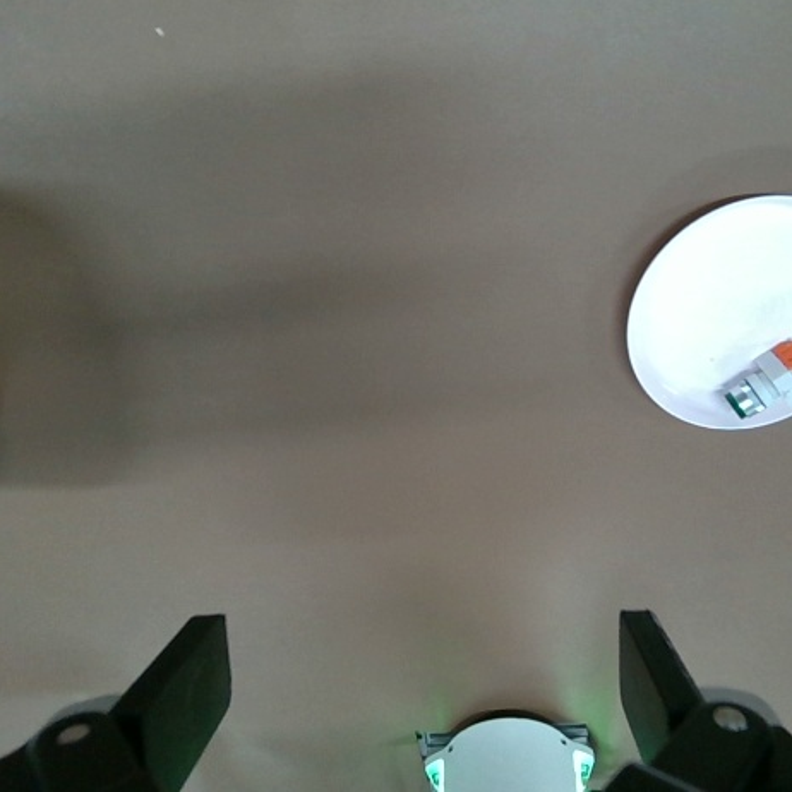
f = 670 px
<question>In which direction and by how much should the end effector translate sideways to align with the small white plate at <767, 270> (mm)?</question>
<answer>Just about 232 millimetres right.</answer>
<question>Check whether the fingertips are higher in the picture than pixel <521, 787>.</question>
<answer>Yes.</answer>
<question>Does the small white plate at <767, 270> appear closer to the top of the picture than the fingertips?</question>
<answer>Yes.</answer>
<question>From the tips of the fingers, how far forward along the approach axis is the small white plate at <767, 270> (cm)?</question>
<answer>Roughly 33.1 centimetres.</answer>
